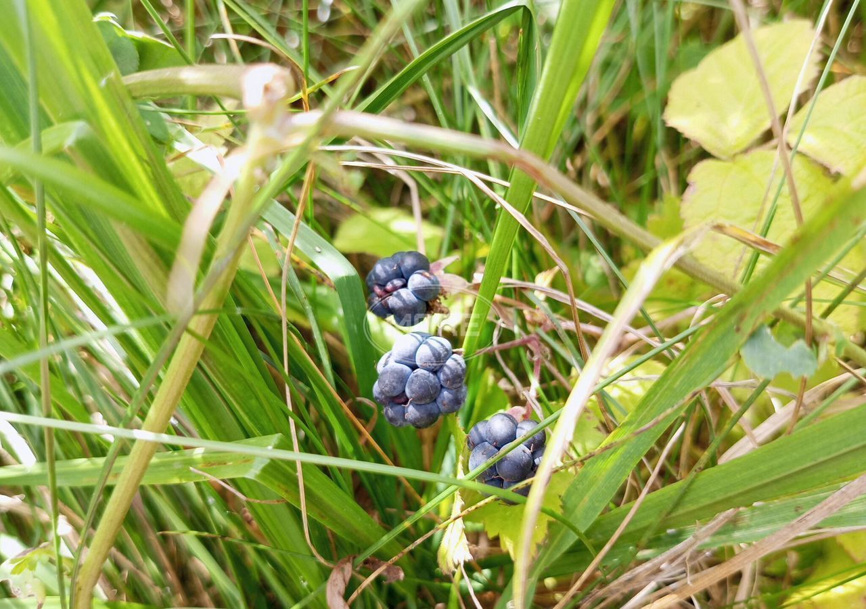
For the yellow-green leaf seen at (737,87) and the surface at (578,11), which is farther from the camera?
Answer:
yellow-green leaf seen at (737,87)
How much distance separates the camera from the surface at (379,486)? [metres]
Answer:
0.17
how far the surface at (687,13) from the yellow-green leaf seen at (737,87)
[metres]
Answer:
0.07
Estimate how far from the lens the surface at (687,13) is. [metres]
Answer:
0.26
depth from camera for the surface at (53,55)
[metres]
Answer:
0.11
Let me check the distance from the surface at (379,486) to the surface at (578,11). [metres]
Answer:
0.10
